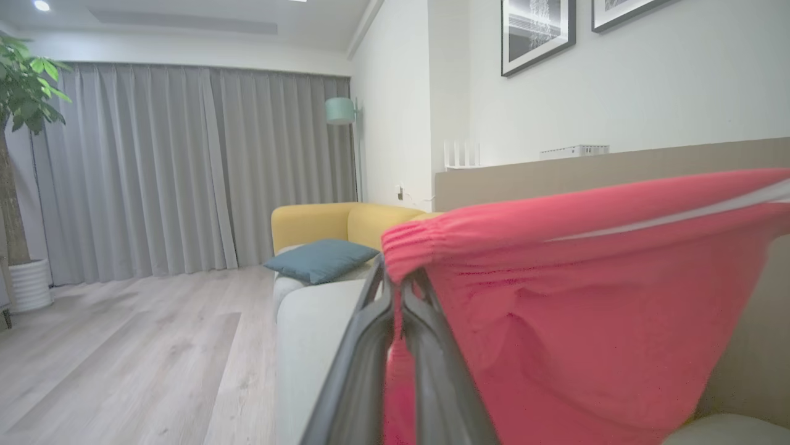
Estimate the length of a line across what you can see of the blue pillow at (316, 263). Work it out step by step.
Actual size ≈ 49.0 cm
Endpoints: (281, 274), (368, 247)
Apparent size = √((368 - 281)² + (274 - 247)²) = 91 px
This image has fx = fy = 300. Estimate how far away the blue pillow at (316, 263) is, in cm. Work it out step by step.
Depth = focal length · actual size / apparent size = 300 · 49.0 / 91 = 161.5 cm
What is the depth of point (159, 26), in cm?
268.1
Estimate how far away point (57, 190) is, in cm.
266.2
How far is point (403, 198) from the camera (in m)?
2.314
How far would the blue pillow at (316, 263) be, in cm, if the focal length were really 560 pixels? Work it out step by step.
Depth = focal length · actual size / apparent size = 560 · 49.0 / 91 = 301.5 cm
